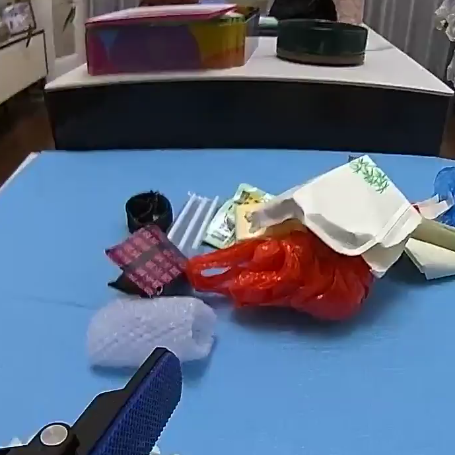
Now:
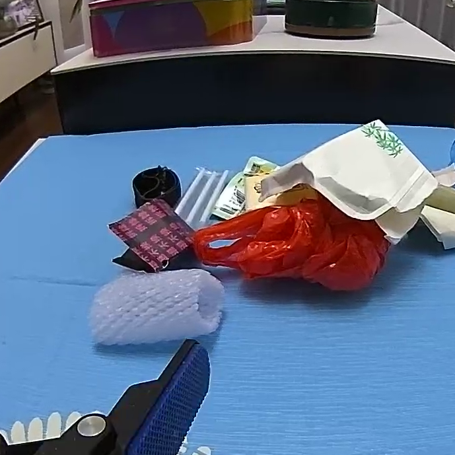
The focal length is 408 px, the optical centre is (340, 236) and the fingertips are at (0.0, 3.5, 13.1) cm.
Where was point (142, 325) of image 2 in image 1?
[138, 349]
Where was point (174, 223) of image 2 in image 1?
[167, 250]
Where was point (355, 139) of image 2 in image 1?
[343, 175]
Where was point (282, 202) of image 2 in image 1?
[273, 234]
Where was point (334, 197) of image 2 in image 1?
[323, 232]
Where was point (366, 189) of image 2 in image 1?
[353, 225]
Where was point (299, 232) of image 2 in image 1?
[289, 264]
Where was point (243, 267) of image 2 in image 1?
[234, 295]
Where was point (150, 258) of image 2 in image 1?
[145, 284]
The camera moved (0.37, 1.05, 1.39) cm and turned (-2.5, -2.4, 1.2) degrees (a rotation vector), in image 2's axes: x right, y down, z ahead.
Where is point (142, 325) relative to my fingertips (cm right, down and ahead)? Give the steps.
Same point in image 1: (138, 349)
Lens distortion: too large to triangulate
Depth: about 22.5 cm
Right of the camera: about -12.2 cm
Down from the camera: about 5.4 cm
Offset = (right, down, depth) - fingertips = (-12.2, 5.4, 22.5) - (0.0, 3.5, 13.1) = (-12.2, 1.9, 9.4) cm
Would closing now pinch that exact spot? no
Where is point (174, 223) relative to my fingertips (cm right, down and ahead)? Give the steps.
Same point in image 1: (167, 250)
Lens distortion: too large to triangulate
Depth: about 29.2 cm
Right of the camera: about -12.7 cm
Down from the camera: about -1.0 cm
Offset = (right, down, depth) - fingertips = (-12.7, -1.0, 29.2) - (0.0, 3.5, 13.1) = (-12.7, -4.5, 16.1) cm
Would closing now pinch that exact spot? no
